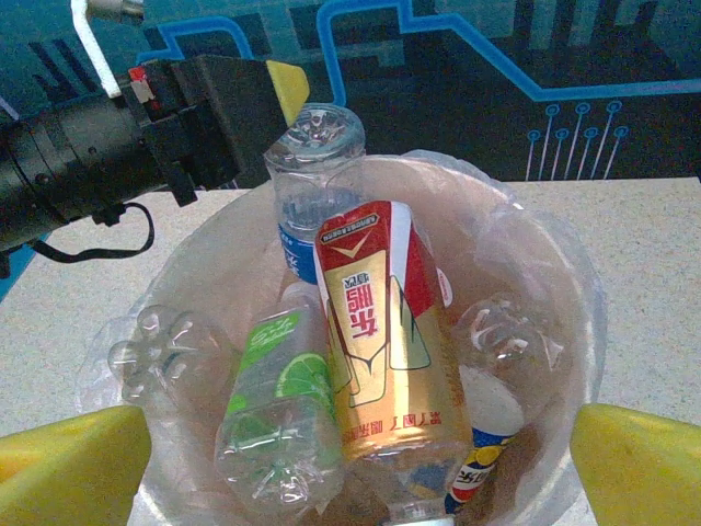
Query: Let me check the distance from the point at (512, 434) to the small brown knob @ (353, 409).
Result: Not in frame
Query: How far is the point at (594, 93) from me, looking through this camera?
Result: 537 millimetres
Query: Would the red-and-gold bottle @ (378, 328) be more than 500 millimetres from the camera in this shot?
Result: No
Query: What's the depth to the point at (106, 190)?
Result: 219 millimetres
